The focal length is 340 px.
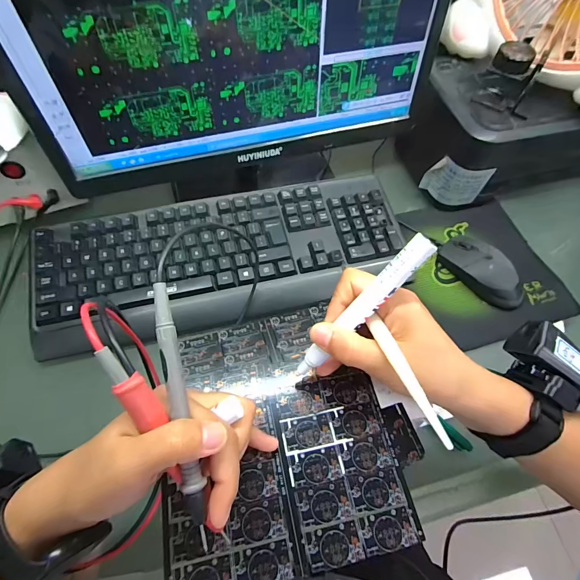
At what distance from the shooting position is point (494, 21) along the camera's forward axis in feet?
1.37

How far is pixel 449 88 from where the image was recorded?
43.9 centimetres

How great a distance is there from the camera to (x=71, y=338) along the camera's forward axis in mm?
382

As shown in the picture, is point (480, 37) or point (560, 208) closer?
point (480, 37)

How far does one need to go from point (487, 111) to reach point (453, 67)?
3.42 inches

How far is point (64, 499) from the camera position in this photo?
176 millimetres

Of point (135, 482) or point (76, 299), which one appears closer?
point (135, 482)

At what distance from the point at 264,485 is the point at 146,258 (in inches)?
10.98

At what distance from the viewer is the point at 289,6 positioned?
1.097ft

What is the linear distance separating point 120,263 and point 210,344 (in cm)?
17.6

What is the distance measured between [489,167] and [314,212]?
0.23 meters

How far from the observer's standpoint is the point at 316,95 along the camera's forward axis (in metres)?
0.41

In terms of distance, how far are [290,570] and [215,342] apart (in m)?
0.17

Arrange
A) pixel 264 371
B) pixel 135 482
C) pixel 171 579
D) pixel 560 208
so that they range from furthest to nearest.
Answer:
pixel 560 208 > pixel 264 371 > pixel 171 579 > pixel 135 482

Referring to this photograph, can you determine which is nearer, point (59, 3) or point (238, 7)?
point (59, 3)

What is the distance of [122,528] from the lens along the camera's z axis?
11.38 inches

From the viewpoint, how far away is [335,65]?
0.39 m

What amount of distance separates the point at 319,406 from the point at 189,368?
11.0 centimetres

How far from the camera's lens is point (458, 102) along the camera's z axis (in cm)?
42.8

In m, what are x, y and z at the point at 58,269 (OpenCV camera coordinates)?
(-0.255, -0.021, 0.382)

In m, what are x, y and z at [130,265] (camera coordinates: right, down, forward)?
(-0.180, -0.026, 0.391)

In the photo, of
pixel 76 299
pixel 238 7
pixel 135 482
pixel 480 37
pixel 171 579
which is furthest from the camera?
pixel 480 37

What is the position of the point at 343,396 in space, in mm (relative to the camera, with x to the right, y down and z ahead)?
(43, 86, 271)
